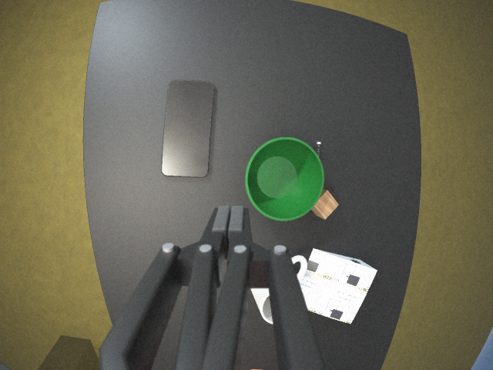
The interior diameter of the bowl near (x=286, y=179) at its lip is 113 millimeters.
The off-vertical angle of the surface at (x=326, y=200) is 90 degrees.
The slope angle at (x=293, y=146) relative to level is 65 degrees.
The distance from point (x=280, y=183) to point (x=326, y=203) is 79 millimeters.
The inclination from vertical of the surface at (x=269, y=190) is 89 degrees.
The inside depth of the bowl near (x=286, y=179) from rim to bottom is 44 millimeters.
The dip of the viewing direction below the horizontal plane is 78 degrees.
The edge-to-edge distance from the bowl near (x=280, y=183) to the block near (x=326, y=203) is 7 millimeters.
